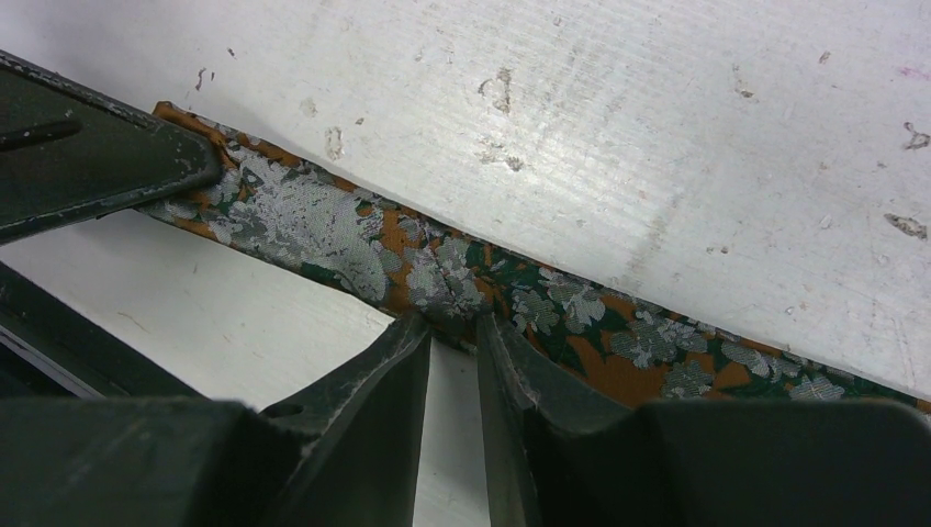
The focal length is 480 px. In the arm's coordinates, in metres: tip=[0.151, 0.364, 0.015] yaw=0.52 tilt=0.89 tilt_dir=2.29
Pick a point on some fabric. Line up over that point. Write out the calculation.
Fabric: pixel (282, 211)
Where the gripper would land: (452, 321)
Offset right in the image ≈ -0.057 m
Offset up in the image ≈ 0.035 m
Image right, in the arm's axes = (cos(yaw), sin(yaw)) = (cos(0.52), sin(0.52)) = (0.868, 0.497)
Image up, in the arm's axes = (-sin(yaw), cos(yaw)) = (-0.497, 0.868)
Move = offset right × image right + offset up × image up = -0.057 × (0.868, 0.497) + 0.035 × (-0.497, 0.868) = (-0.067, 0.002) m
New position = tip + move = (0.151, 0.364) + (-0.067, 0.002) = (0.084, 0.366) m
Length of the move = √((-0.067)² + 0.002²) = 0.067 m
Lined up before moving (within 0.02 m)? 0.067 ≥ 0.02, so no
